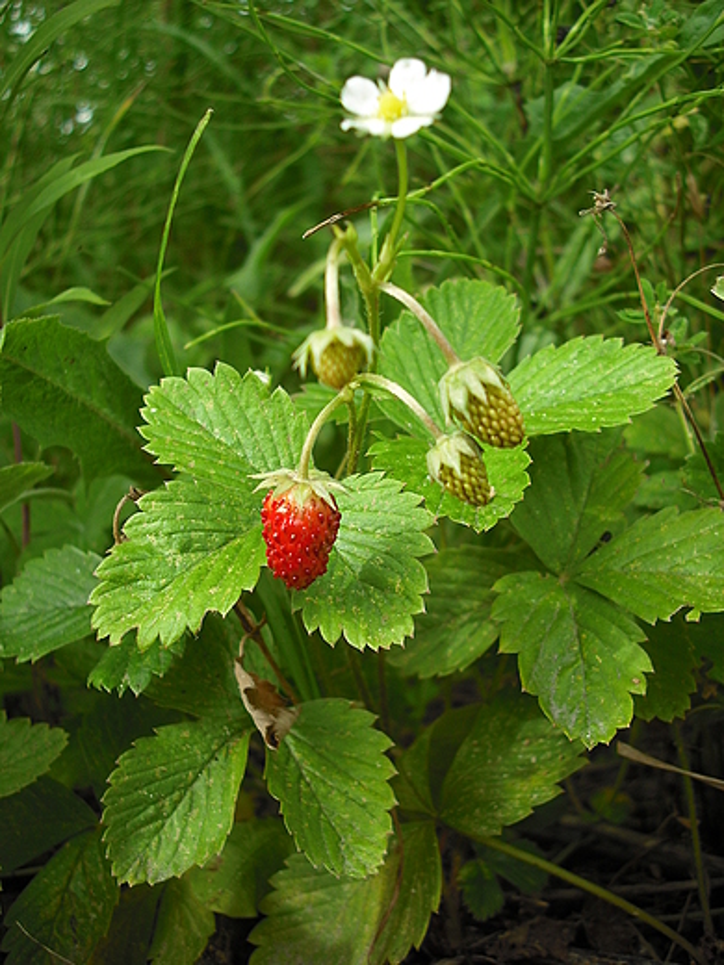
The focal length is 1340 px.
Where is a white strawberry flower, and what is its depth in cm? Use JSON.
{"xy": [396, 101], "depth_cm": 18.9}
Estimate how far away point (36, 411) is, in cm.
26.3
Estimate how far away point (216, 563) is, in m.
0.21
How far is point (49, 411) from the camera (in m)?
0.27
